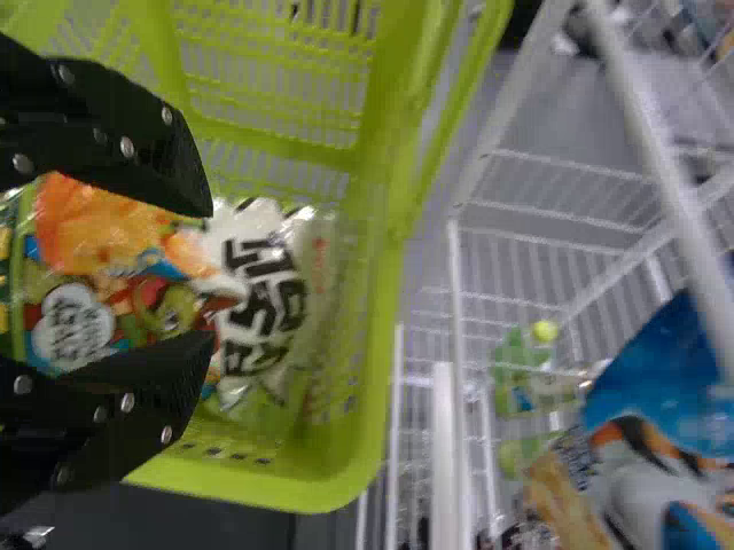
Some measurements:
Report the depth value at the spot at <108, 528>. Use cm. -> 57.3 centimetres.
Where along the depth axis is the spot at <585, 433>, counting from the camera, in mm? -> 329 millimetres.
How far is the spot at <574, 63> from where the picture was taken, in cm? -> 198.8 centimetres.
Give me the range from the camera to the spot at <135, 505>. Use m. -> 0.592 metres.
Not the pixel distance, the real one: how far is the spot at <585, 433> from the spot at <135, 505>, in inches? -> 22.4 inches.
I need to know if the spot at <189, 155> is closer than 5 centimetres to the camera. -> Nope.
